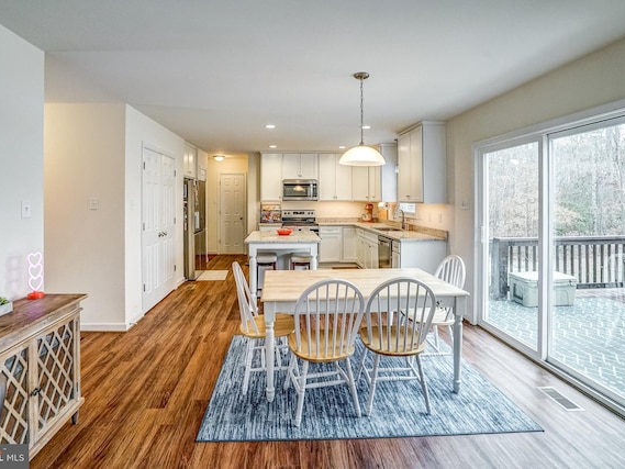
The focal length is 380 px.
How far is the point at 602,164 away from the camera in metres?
2.68

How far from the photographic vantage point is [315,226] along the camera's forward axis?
24.9ft

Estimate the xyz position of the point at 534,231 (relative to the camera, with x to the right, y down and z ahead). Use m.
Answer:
(1.93, -0.03, 3.36)

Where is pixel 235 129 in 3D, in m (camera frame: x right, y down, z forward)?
(-1.07, -1.46, 5.26)

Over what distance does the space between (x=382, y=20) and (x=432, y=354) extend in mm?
2497

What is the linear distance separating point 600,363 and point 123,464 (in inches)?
123

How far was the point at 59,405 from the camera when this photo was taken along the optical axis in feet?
6.88

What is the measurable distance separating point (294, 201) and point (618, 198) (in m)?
5.69

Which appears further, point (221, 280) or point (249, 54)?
point (221, 280)

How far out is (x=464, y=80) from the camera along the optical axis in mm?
3250

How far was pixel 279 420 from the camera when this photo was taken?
2315 millimetres

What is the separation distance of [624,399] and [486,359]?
37.8 inches

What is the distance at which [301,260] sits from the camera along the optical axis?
5.09 metres

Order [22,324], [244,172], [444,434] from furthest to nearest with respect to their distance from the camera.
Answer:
[244,172]
[444,434]
[22,324]

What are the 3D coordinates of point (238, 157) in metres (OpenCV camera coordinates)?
(-1.82, -1.90, 9.36)

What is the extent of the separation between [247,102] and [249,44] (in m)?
1.44

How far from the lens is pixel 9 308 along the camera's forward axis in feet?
6.44

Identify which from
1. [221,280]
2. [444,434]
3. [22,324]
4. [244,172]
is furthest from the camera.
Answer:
[244,172]

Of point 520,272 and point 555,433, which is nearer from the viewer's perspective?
point 555,433

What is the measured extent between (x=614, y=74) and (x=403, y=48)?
1.34 meters

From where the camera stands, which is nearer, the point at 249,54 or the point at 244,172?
the point at 249,54

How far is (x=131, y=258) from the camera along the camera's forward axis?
411 cm

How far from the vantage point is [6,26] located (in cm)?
221
